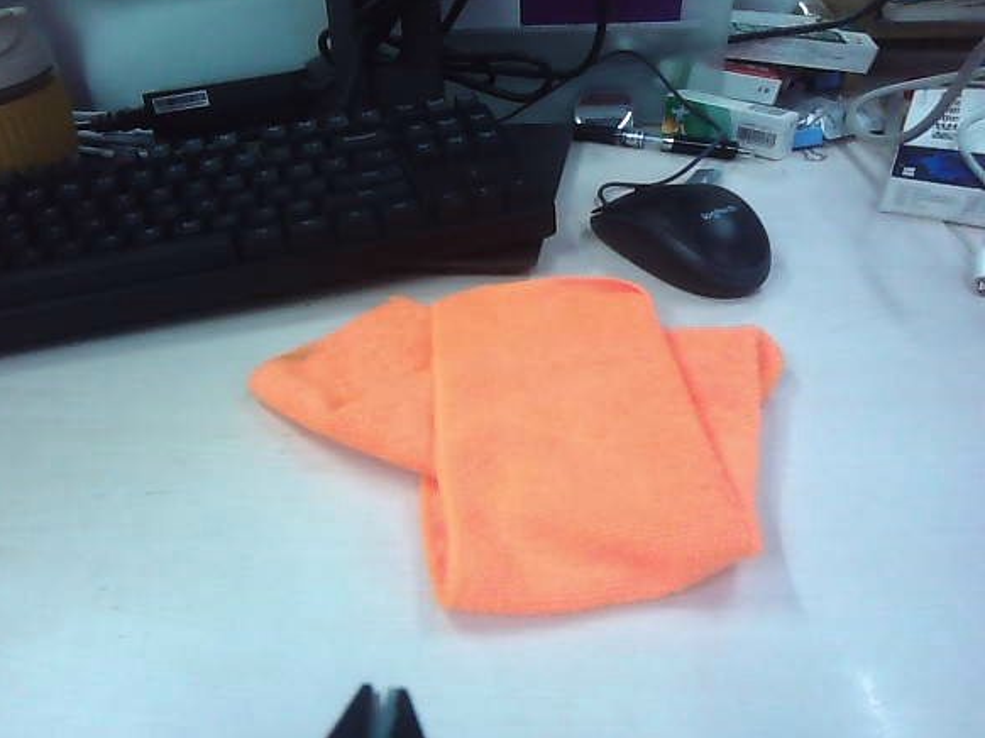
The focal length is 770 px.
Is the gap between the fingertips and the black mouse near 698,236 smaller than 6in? no
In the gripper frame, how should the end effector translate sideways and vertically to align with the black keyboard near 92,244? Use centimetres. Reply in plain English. The sideways and vertical offset from the gripper's axis to the black keyboard near 92,244 is 18.0cm left and 4.6cm down.
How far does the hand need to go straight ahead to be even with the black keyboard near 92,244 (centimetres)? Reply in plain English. The approach depth from the fingertips to the black keyboard near 92,244 is about 31.3cm.
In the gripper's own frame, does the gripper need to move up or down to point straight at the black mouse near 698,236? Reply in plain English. To aim directly at the black mouse near 698,236, the end effector must shift, in its own frame, down.
